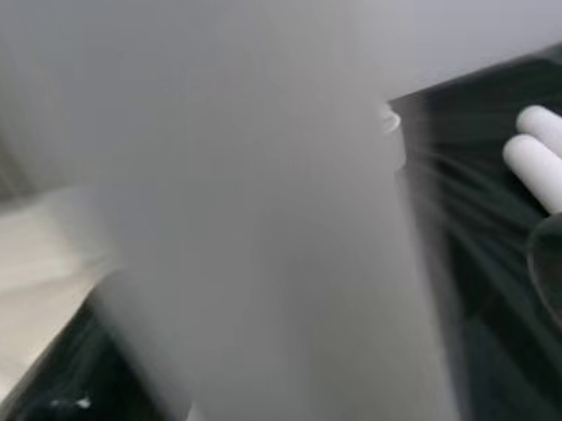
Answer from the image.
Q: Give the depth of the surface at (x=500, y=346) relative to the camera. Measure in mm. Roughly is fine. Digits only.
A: 222
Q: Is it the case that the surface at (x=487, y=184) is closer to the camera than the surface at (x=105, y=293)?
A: no
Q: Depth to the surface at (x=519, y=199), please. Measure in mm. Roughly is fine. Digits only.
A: 331
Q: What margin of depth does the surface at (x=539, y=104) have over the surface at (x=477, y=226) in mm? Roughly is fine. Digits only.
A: 137
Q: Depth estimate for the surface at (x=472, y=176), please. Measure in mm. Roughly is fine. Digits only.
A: 371
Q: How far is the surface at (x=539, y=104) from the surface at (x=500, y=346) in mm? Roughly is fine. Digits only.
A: 302
